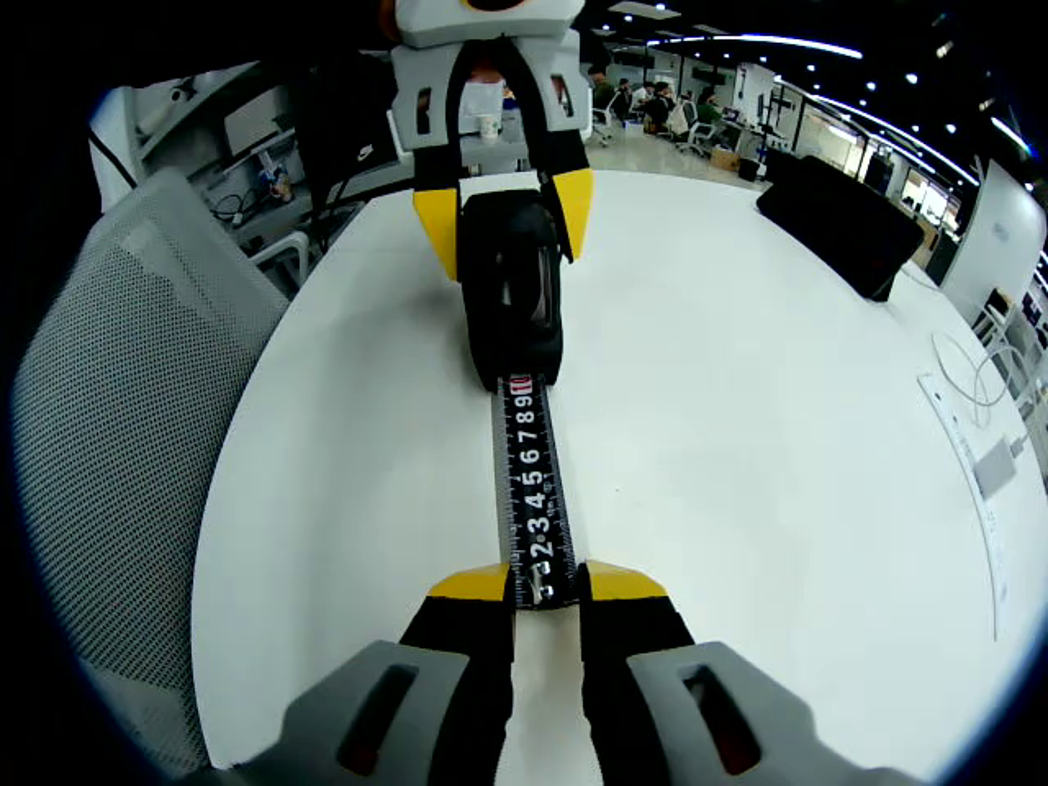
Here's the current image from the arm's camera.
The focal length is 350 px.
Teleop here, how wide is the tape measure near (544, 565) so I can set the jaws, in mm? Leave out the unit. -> 25
